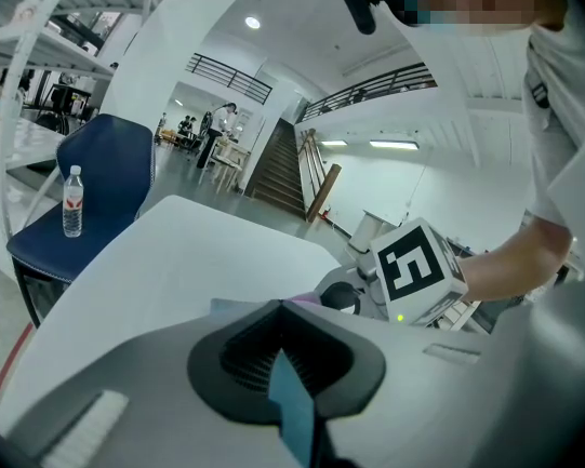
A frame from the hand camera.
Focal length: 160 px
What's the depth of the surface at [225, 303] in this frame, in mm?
Roughly 200 millimetres

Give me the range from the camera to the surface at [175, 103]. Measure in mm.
Roughly 3317 millimetres

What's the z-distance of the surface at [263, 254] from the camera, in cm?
Roughly 39.1 centimetres

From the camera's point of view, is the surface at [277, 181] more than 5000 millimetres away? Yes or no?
No

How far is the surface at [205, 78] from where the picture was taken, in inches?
Roughly 129.6 inches

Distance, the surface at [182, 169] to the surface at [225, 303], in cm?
Roughly 287.9 centimetres

